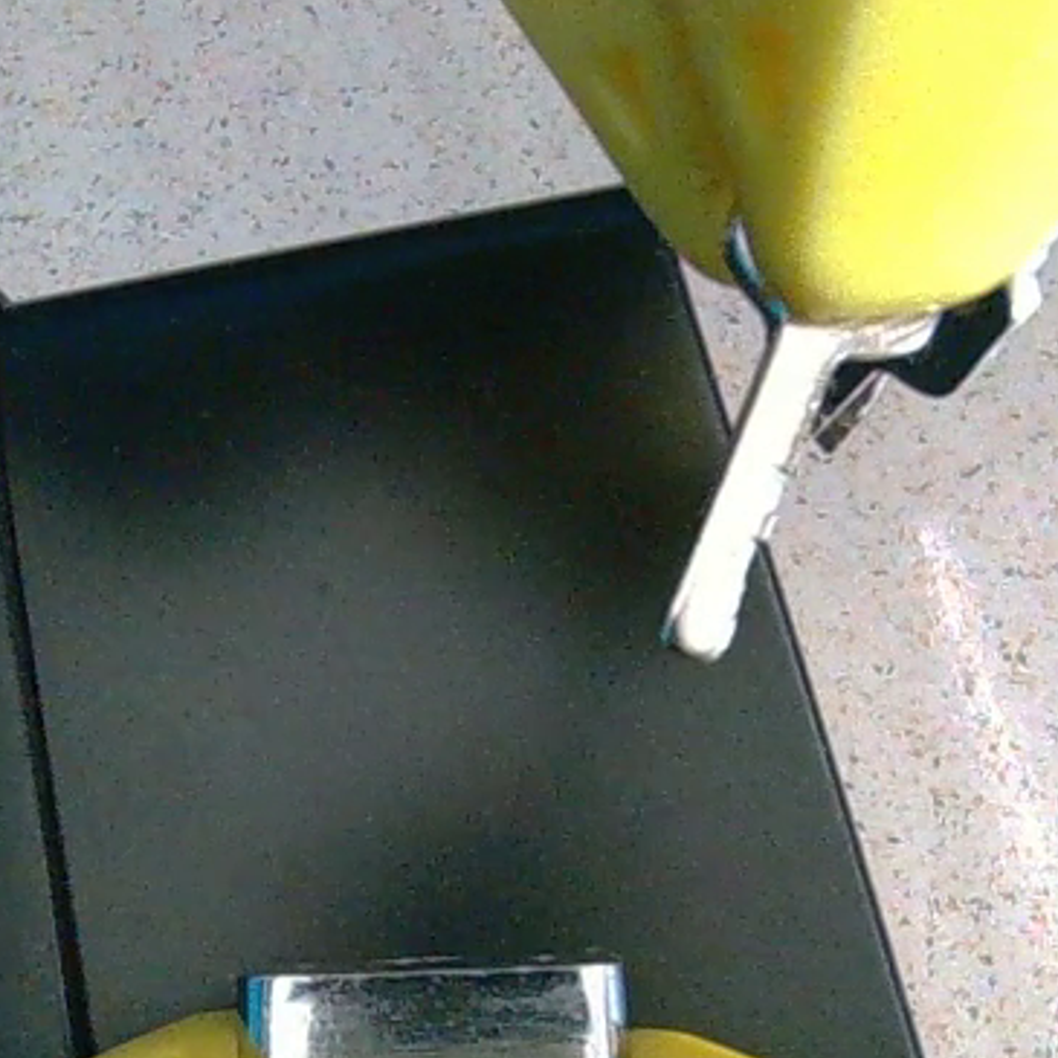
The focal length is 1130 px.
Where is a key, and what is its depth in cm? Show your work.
Position in the image: (807, 352)
Opposite edges: (667, 618), (855, 325)
Size in pixels = √((855 - 667)² + (618 - 325)²) = 348 px
True size ≈ 2.1 cm
Distance = focal length · true size / size in pixels = 1130 · 2.1 / 348 = 6.8 cm
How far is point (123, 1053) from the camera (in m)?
0.08
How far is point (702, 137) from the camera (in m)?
0.06
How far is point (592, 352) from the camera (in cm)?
11.2
